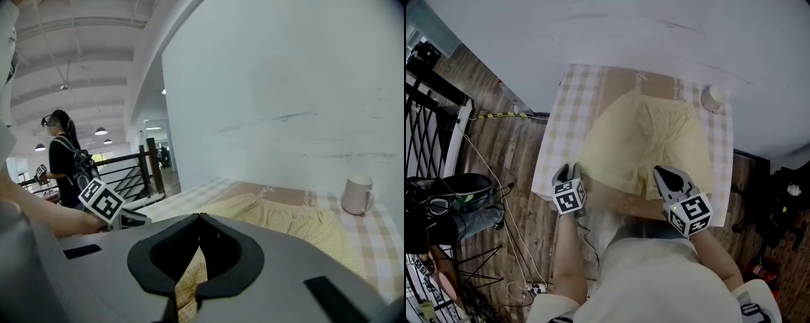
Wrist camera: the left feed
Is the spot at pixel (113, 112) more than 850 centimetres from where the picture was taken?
nope
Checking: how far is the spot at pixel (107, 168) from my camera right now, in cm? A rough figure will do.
Roughly 210 centimetres from the viewpoint.
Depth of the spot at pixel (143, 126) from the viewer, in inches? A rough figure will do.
151 inches or so.
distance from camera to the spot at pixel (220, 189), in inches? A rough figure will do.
21 inches.
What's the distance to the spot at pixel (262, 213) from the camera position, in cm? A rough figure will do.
Around 30 centimetres.
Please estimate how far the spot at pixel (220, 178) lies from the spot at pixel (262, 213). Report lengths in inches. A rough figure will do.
The distance is about 15 inches.
